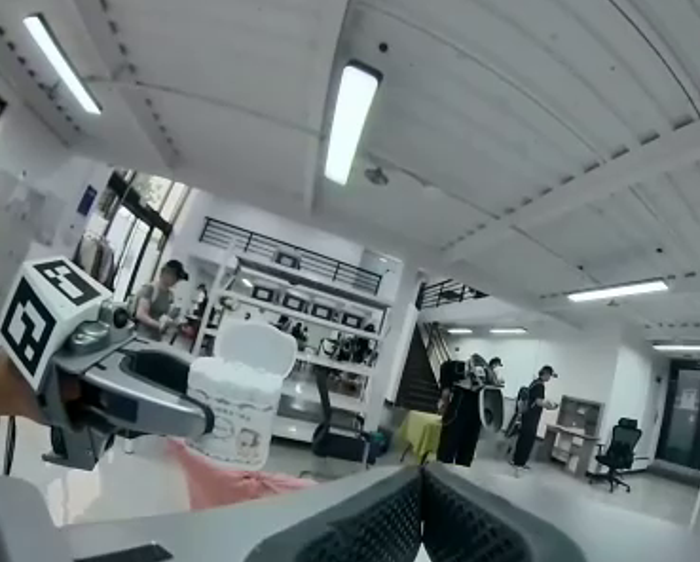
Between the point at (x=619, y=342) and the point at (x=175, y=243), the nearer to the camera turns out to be the point at (x=619, y=342).
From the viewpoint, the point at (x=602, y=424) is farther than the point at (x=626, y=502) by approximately 1.2 m.
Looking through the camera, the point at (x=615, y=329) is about 3.6 m away.
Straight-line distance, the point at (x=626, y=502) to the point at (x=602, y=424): 1.4 m.
